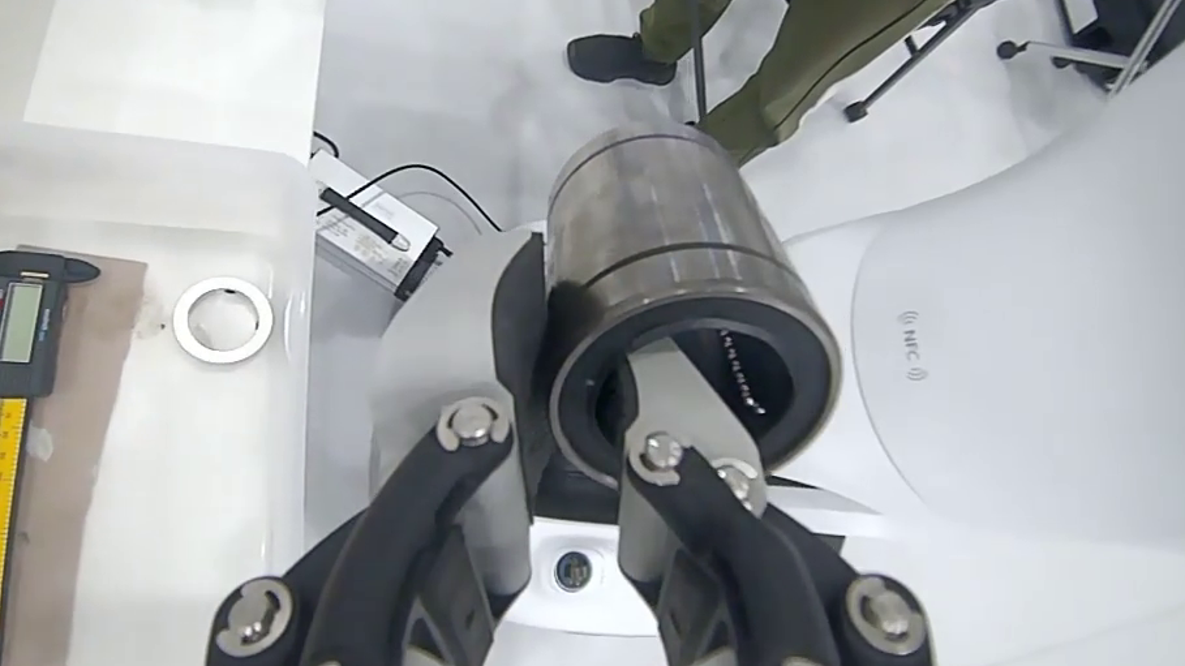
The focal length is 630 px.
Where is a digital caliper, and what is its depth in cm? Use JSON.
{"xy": [1, 437], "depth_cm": 29.1}
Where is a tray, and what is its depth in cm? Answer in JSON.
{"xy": [65, 150], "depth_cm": 27.2}
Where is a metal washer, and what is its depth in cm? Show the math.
Pixel: (184, 321)
Edge pixels: (222, 276), (222, 365)
Size in the image = 365 - 276 = 89 px
Physical size: about 5.1 cm
Depth = focal length * physical size / size in the image = 630 * 5.1 / 89 = 36.1 cm
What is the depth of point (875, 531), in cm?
43.0
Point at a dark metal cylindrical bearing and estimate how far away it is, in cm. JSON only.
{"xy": [675, 253], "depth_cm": 11.5}
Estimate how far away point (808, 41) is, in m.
1.01
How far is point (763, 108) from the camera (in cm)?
111.7
